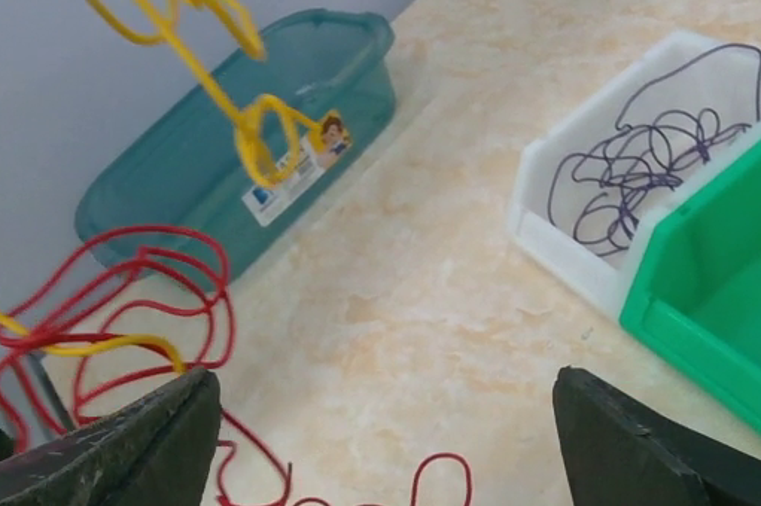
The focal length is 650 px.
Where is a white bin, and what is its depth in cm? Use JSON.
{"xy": [693, 76], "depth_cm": 42.2}
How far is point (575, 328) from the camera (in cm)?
42.9
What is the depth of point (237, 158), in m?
0.773
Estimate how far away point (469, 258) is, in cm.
51.1
